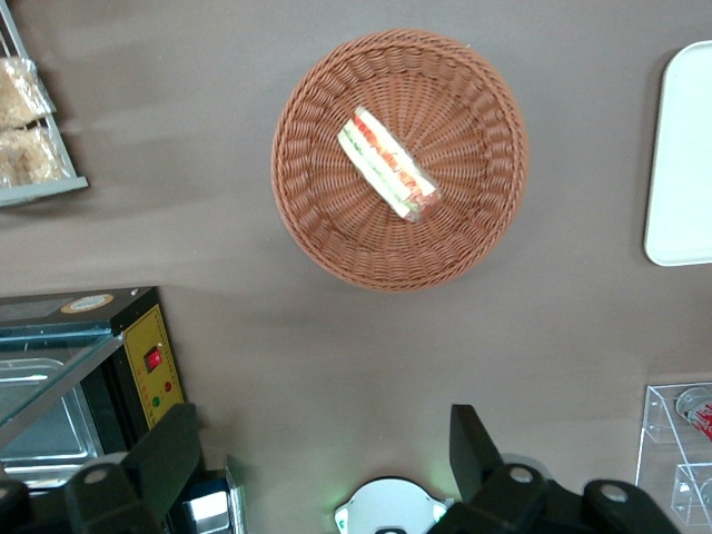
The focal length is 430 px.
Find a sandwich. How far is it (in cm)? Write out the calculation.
Position in the image: (387, 165)
Endpoints: (367, 181), (404, 149)
Apparent size = sqrt((404 - 367)^2 + (181 - 149)^2) = 49 px
Actual size ≈ 5.1 cm
Distance = focal length * actual size / apparent size = 430 * 5.1 / 49 = 44.8 cm
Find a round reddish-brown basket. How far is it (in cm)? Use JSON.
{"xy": [322, 228], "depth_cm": 55.7}
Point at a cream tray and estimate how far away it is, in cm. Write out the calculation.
Position in the image: (684, 155)
Endpoints: (677, 52), (677, 265)
Apparent size = 265 - 52 = 213 px
Actual size ≈ 26.0 cm
Distance = focal length * actual size / apparent size = 430 * 26.0 / 213 = 52.5 cm
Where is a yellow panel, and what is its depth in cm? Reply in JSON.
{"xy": [150, 366], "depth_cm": 58.0}
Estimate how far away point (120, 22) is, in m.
0.512
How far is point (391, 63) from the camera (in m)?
0.488
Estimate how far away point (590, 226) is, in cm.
56.3
